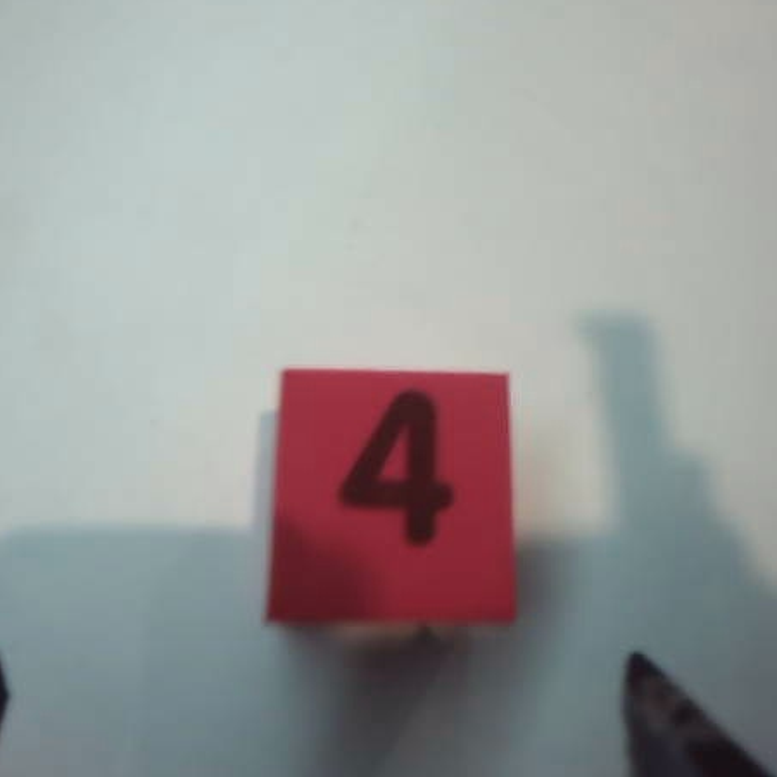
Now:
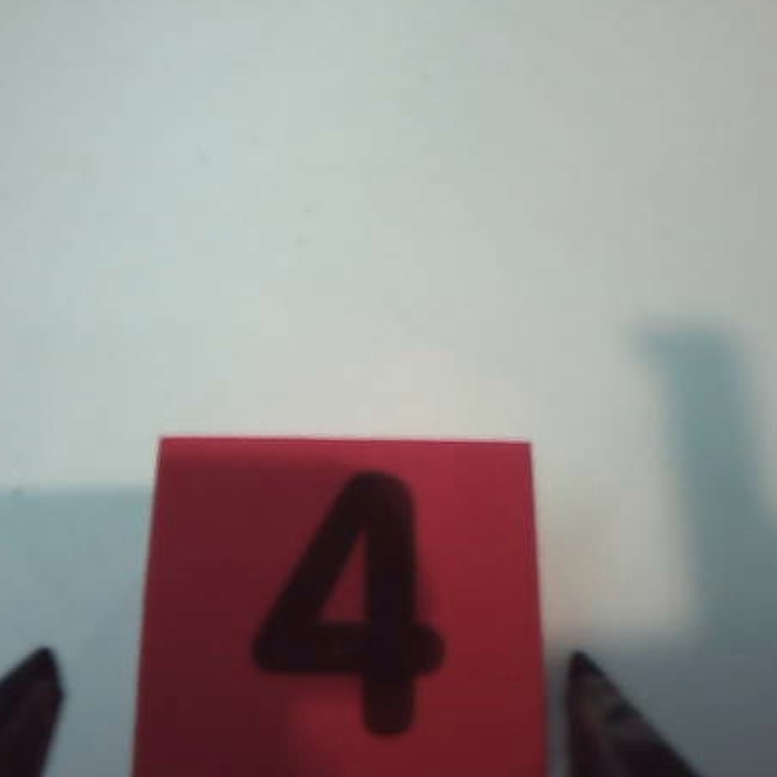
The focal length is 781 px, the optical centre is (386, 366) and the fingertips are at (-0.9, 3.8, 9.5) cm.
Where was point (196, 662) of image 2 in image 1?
[307, 500]
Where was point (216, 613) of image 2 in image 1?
[318, 472]
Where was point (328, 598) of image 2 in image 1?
[384, 464]
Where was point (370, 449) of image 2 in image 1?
[410, 377]
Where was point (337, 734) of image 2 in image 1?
[389, 545]
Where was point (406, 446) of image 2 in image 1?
[432, 375]
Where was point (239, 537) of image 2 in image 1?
[331, 428]
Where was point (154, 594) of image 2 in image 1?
[280, 461]
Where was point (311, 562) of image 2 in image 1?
[374, 443]
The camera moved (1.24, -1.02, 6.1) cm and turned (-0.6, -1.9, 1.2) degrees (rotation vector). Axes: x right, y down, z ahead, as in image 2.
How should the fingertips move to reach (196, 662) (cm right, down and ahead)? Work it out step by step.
Same point in image 1: (307, 500)
Lens distortion: small
Without the rotation = (307, 500) rotated by (0.6, 1.9, -1.2) degrees = (336, 493)
Shift in y = 493 - 662 = -169 px
Pixels from centre = 493 - 366 = 127 px
Depth = (focal length * move down - pixels from centre * move ahead) / shift = (781 * (-1.02) - 127 * 6.1) / (-169) = (-796.62 - 774.7) / (-169) = -1571.32 / (-169) = 9.3 cm
Right of the camera = (x - centre x) * depth / focal length = (196 - 386) * 9.3 / 781 = -2.3 cm
Down from the camera = (y - centre y) * depth / focal length = (662 - 366) * 9.3 / 781 = 3.5 cm
Offset = (right, down, depth) - fingertips = (-2.3, 3.5, 9.3) - (-0.9, 3.8, 9.5) = (-1.4, -0.3, -0.2) cm
Would closing now pinch that exact spot? yes
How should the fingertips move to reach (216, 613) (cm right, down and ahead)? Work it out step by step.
Same point in image 1: (318, 472)
Lens distortion: small
Without the rotation = (318, 472) rotated by (0.6, 1.9, -1.2) degrees = (346, 465)
Shift in y = 465 - 613 = -148 px
Pixels from centre = 465 - 366 = 99 px
Depth = (focal length * move down - pixels from centre * move ahead) / shift = (781 * (-1.02) - 99 * 6.1) / (-148) = (-796.62 - 603.9) / (-148) = -1400.52 / (-148) = 9.5 cm
Right of the camera = (x - centre x) * depth / focal length = (216 - 386) * 9.5 / 781 = -2.1 cm
Down from the camera = (y - centre y) * depth / focal length = (613 - 366) * 9.5 / 781 = 3.0 cm
Offset = (right, down, depth) - fingertips = (-2.1, 3.0, 9.5) - (-0.9, 3.8, 9.5) = (-1.2, -0.8, 0.0) cm
Would closing now pinch that exact spot? yes
